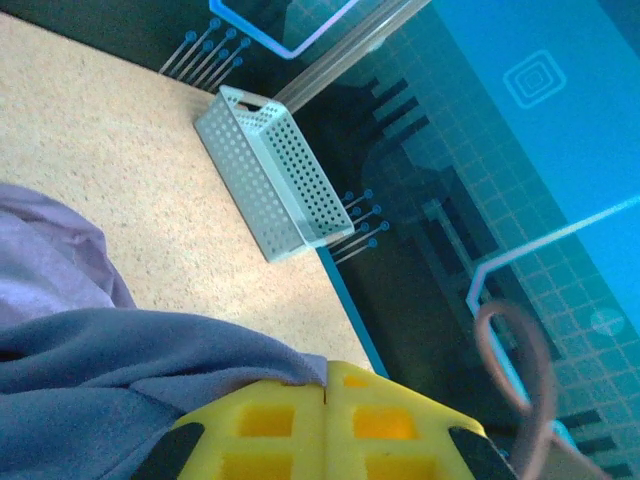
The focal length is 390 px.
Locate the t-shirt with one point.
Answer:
(101, 401)

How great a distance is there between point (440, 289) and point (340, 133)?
37.4 centimetres

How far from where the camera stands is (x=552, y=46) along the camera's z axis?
62.0cm

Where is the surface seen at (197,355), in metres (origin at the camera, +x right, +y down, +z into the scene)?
(-0.030, 0.029, 0.096)

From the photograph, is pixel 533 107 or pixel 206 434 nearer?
pixel 206 434

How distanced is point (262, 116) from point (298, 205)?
0.19m

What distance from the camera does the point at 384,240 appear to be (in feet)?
2.54

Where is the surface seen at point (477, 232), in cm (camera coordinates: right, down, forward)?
(28.1, -1.2, 69.1)

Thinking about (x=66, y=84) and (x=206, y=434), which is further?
(x=66, y=84)

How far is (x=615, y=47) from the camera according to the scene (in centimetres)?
58.0

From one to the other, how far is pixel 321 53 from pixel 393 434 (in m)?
0.82

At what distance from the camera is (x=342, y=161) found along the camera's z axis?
2.668ft

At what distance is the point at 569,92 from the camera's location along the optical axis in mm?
612

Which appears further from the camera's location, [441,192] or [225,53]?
[441,192]

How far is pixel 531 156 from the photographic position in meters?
0.64

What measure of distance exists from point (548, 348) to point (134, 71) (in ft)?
2.61

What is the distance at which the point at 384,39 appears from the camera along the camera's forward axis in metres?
0.76

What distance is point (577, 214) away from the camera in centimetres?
61.5
